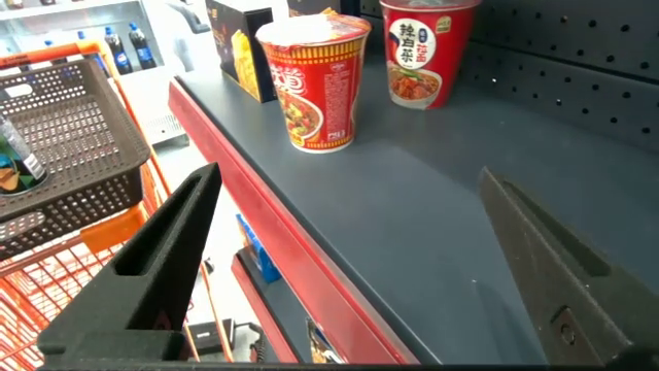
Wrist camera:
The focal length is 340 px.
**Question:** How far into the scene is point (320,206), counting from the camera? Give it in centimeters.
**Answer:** 25 cm

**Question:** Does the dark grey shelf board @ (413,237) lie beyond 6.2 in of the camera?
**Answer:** Yes

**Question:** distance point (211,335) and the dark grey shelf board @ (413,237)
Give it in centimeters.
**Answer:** 94 cm

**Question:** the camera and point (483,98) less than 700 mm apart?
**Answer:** Yes

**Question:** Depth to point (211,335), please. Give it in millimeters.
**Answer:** 979 mm

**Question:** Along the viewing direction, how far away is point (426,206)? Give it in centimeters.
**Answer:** 25 cm

